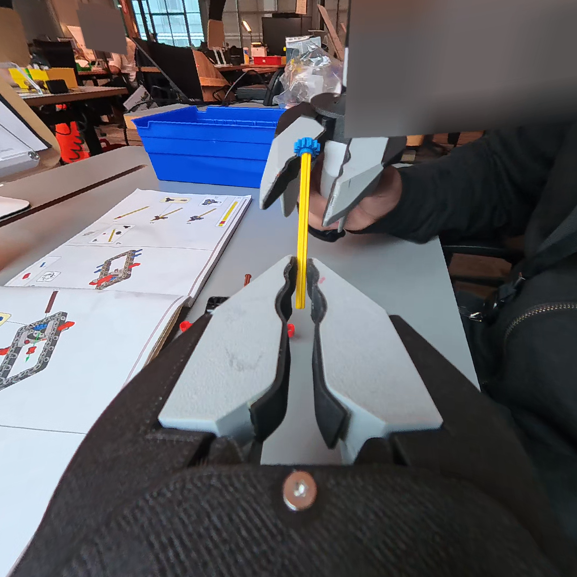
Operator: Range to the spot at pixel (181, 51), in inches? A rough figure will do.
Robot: 38 inches.
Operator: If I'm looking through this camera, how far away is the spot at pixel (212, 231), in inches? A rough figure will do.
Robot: 15 inches.
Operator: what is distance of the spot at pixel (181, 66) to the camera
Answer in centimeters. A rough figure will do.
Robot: 93 centimeters.
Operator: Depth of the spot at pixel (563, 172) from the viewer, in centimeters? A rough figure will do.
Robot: 25 centimeters.
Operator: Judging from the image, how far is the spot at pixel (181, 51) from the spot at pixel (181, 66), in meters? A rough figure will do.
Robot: 0.10 meters.
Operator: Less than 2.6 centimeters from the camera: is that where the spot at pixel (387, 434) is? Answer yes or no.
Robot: No.
